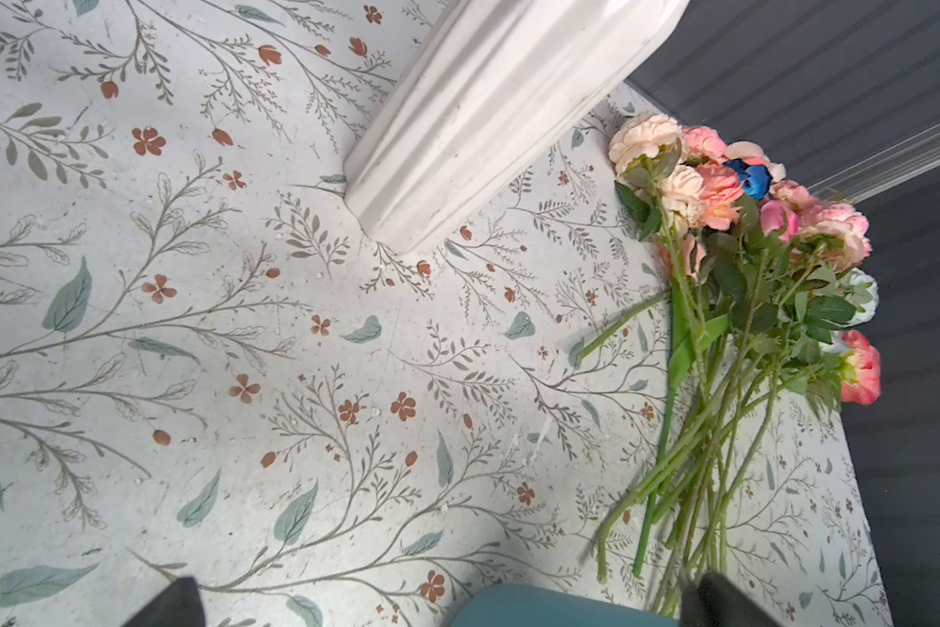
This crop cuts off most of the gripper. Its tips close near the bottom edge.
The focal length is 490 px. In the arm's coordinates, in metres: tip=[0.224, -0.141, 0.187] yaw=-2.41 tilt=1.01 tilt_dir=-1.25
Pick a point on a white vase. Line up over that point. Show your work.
White vase: at (570, 1)
Going straight down, the gripper lands at: (234, 579)
Offset right in the picture ≈ 0.049 m
Offset up in the picture ≈ 0.185 m
Picture right, in the arm's axes = (cos(yaw), sin(yaw)) = (cos(-2.41), sin(-2.41)) = (-0.744, -0.668)
Picture up, in the arm's axes = (-sin(yaw), cos(yaw)) = (0.668, -0.744)
Move = offset right × picture right + offset up × picture up = 0.049 × (-0.744, -0.668) + 0.185 × (0.668, -0.744) = (0.087, -0.170) m
Goal = tip + move = (0.224, -0.141) + (0.087, -0.170) = (0.311, -0.311) m
Length of the move = √(0.087² + (-0.170)²) = 0.191 m
Lined up already (within 0.02 m)? 0.191 ≥ 0.02, so no
